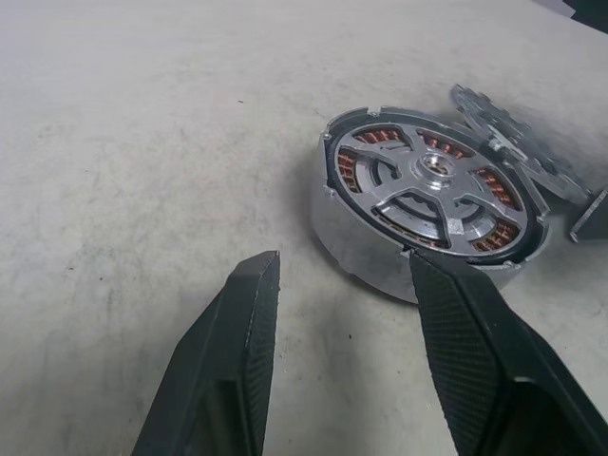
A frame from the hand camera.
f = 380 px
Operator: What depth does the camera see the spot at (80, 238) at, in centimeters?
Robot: 12.5
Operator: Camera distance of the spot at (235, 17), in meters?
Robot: 0.267
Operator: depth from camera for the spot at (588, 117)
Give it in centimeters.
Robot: 27.1
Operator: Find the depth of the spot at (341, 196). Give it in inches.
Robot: 5.1
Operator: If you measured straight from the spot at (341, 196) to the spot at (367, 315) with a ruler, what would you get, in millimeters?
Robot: 42
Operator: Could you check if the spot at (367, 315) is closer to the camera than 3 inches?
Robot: No
